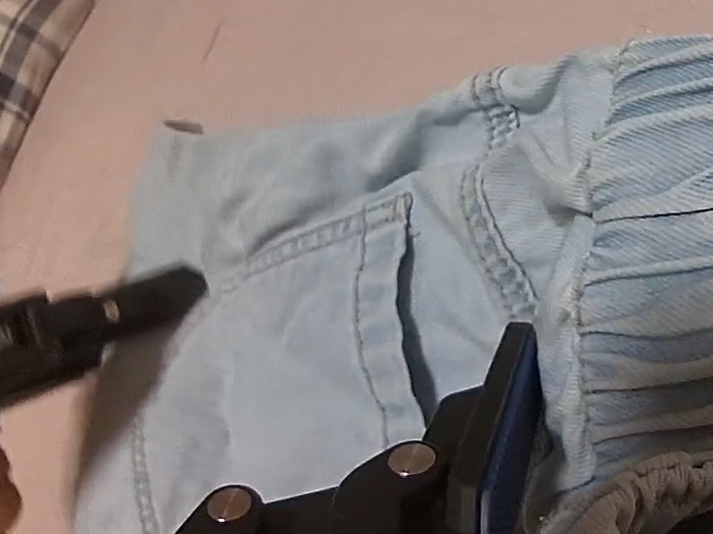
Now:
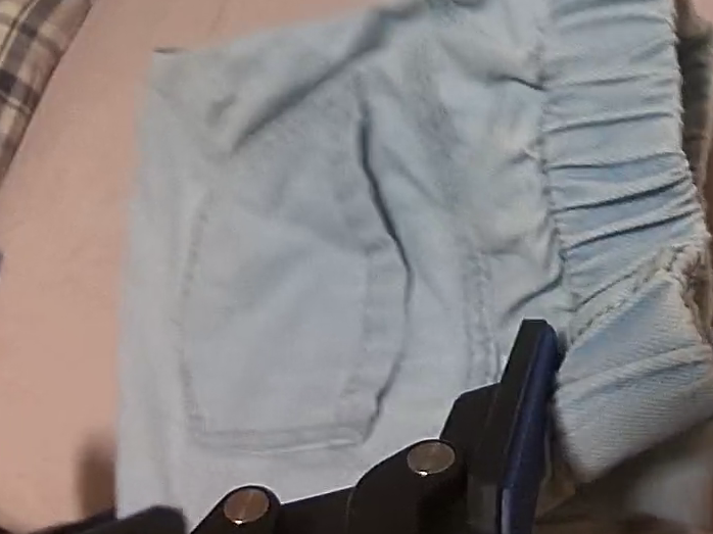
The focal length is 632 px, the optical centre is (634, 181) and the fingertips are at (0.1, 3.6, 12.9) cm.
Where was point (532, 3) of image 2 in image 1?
[595, 102]
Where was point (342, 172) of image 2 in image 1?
[371, 310]
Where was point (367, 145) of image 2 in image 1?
[404, 281]
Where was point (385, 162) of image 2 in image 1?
[427, 309]
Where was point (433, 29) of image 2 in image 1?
[482, 135]
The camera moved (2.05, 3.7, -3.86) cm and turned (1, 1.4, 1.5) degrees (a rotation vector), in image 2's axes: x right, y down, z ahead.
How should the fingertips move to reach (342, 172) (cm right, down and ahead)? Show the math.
Match in image 1: (371, 310)
Lens distortion: large, but it has little effect on this depth
With the camera's turn undone = (371, 310) rotated by (-1, -1.4, -1.5) degrees = (355, 330)
Parallax in y = 330 - 172 = 158 px
Pixels from centre = 330 - 181 = 149 px
Depth = (focal length × move down - pixels from centre × move ahead) / parallax = (632 × 3.7 - 149 × (-3.86)) / 158 = (2338.4 - (-575.14)) / 158 = 2913.54 / 158 = 18.4 cm
Right of the camera ≈ -9.2 cm
Down from the camera ≈ -0.3 cm
Offset = (right, down, depth) - fingertips = (-9.2, -0.3, 18.4) - (0.1, 3.6, 12.9) = (-9.3, -3.9, 5.5) cm
Between the fingers? no
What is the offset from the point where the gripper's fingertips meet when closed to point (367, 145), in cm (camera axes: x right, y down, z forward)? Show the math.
Match in image 1: (404, 281)
Lens distortion: large, but it has little effect on this depth
With the camera's turn undone = (404, 281) rotated by (-1, -1.4, -1.5) degrees = (389, 300)
Parallax in y = 300 - 145 = 155 px
Pixels from centre = 300 - 181 = 119 px
Depth = (focal length × move down - pixels from centre × move ahead) / parallax = (632 × 3.7 - 119 × (-3.86)) / 155 = (2338.4 - (-459.34)) / 155 = 2797.74 / 155 = 18.0 cm
Right of the camera ≈ -8.2 cm
Down from the camera ≈ -1.1 cm
Offset = (right, down, depth) - fingertips = (-8.2, -1.1, 18.0) - (0.1, 3.6, 12.9) = (-8.3, -4.7, 5.1) cm
Between the fingers? no
